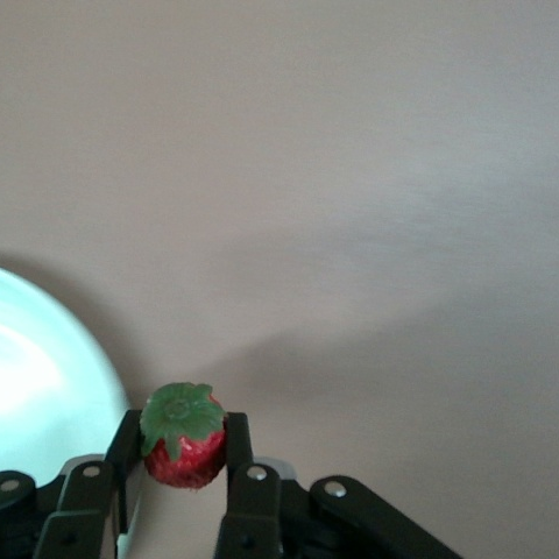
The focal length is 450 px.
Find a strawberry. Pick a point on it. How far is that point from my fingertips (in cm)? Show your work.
Where the fingertips would meet: pixel (185, 455), depth ≈ 16.4 cm
Strawberry: pixel (182, 419), depth ≈ 13.7 cm
Forward = object depth - fingertip depth = 13.7 - 16.4 = -2.7 cm
Right of the fingertips ≈ 0.1 cm
Down from the fingertips ≈ -2.1 cm
Distance = √(forward² + right² + down²) = √((-2.7)² + 0.1² + (-2.1)²) = 3.4 cm
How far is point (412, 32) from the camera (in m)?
0.242
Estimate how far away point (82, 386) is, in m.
0.216
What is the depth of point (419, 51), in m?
0.242
